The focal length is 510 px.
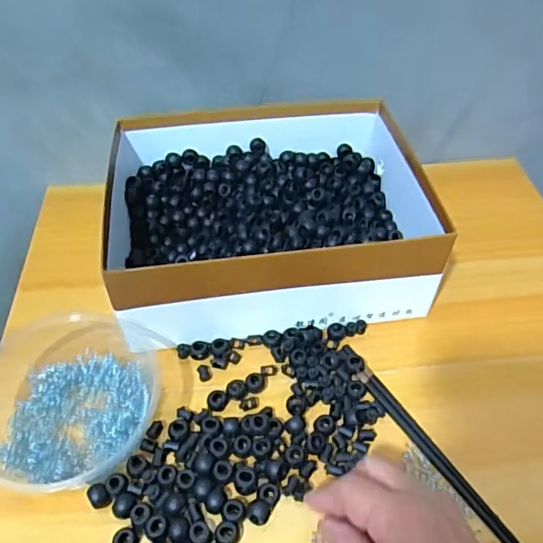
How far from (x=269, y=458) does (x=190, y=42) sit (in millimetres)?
410

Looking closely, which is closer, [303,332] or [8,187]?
[303,332]

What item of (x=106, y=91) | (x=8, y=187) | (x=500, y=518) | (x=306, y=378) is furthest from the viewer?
(x=8, y=187)

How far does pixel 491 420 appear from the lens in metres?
0.432

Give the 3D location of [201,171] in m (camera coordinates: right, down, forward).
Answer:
(-0.077, -0.110, 0.569)

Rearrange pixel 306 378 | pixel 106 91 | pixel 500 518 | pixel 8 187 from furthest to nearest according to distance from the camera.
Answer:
pixel 8 187, pixel 106 91, pixel 306 378, pixel 500 518

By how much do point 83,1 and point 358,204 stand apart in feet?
1.092

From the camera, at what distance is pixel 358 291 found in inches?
18.94

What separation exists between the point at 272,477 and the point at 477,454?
0.166 metres

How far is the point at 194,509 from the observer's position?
0.375m

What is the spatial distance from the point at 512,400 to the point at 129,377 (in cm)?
32.8

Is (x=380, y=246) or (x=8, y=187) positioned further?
(x=8, y=187)

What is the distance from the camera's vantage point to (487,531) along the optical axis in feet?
1.216

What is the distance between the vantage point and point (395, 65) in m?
0.577

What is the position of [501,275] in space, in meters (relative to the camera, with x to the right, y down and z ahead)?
(0.242, 0.004, 0.542)

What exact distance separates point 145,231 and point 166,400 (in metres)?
0.184

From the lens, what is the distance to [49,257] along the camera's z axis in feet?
1.829

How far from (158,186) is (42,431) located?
0.267 metres

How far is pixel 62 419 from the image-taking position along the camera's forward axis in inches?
16.50

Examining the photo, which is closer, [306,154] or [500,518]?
[500,518]

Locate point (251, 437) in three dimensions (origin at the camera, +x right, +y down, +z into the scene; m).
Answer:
(-0.016, 0.131, 0.407)

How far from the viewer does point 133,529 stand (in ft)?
1.200

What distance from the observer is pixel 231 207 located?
1.844ft
